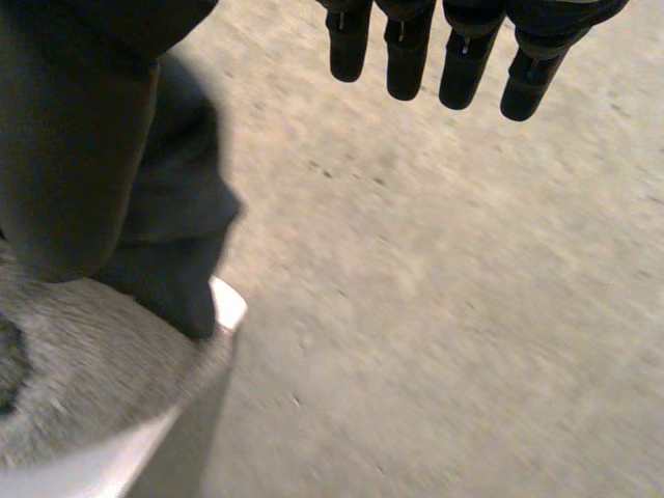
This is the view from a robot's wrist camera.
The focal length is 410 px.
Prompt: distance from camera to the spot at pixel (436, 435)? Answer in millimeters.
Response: It's about 615 millimeters away.

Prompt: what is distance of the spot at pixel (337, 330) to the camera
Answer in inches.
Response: I'd estimate 23.5 inches.

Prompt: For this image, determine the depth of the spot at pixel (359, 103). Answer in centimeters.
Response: It's 57.1 centimeters away.

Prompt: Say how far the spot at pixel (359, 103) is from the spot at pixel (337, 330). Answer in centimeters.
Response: I get 32.5 centimeters.

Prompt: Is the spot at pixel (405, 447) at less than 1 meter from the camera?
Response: Yes.

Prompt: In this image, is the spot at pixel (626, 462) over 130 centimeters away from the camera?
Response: No.

